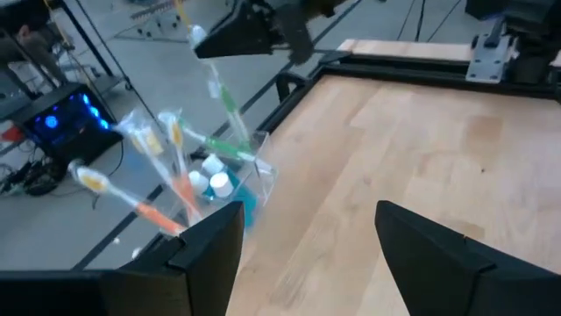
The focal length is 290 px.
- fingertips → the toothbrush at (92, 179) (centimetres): 25.1
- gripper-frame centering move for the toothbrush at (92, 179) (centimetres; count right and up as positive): [-19.4, -5.4]
